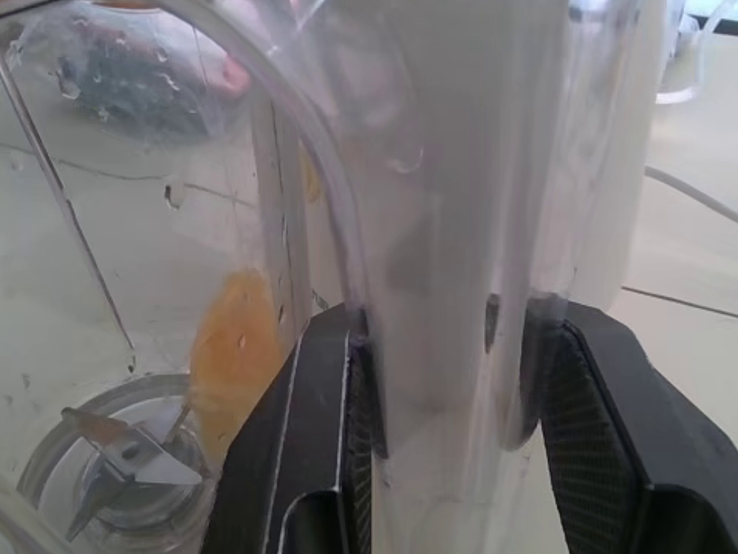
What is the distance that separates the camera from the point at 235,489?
0.060 m

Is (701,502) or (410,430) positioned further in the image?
(410,430)

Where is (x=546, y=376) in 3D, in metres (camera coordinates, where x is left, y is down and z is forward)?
(-0.023, 0.013, 0.081)

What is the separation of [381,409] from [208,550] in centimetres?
3.2

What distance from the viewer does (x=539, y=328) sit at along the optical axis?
0.255 feet

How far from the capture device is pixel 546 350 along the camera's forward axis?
79 mm

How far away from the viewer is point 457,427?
0.271 ft

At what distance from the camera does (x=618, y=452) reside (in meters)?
0.062

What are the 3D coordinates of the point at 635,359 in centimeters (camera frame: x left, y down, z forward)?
(-3.2, 1.0, 7.3)

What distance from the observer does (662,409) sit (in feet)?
0.218

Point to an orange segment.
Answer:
(234, 358)

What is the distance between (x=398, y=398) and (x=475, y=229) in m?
0.025

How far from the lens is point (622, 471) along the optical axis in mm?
61

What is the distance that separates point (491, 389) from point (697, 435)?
0.079 ft

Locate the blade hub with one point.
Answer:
[123,460]

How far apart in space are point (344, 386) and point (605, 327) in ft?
0.113

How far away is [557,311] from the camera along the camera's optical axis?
3.11 inches
